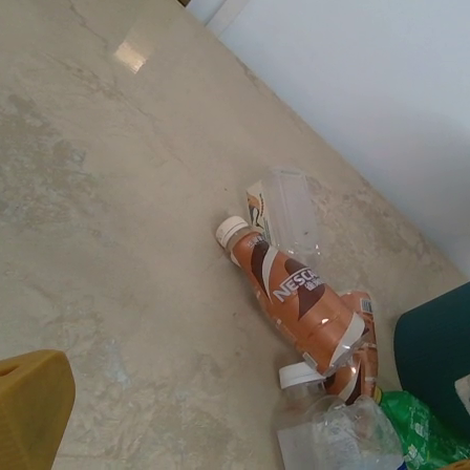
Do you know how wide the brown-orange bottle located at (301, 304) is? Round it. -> Looks like 5 cm.
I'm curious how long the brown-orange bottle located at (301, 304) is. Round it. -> 17 cm or so.
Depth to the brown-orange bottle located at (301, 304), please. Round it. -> Estimated at 33 cm.
